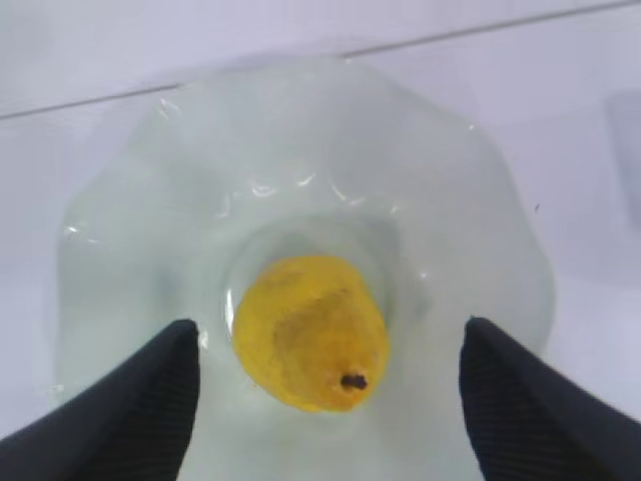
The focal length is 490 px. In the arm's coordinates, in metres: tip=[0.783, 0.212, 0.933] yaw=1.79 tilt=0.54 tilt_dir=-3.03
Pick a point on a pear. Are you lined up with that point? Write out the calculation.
Pear: at (311, 330)
Where the gripper would land: (313, 336)
Offset right in the picture ≈ -0.001 m
Offset up in the picture ≈ 0.002 m
Picture right, in the arm's axes = (cos(yaw), sin(yaw)) = (cos(1.79), sin(1.79)) = (-0.217, 0.976)
Picture up, in the arm's axes = (-sin(yaw), cos(yaw)) = (-0.976, -0.217)
Move = offset right * picture right + offset up * picture up = -0.001 * (-0.217, 0.976) + 0.002 * (-0.976, -0.217) = (-0.002, -0.001) m
Goal = tip + move = (0.783, 0.212) + (-0.002, -0.001) = (0.781, 0.211) m
Length of the move = sqrt((-0.002)^2 + (-0.001)^2) = 0.002 m
Lined up (within 0.02 m)? 0.002 < 0.02, so yes
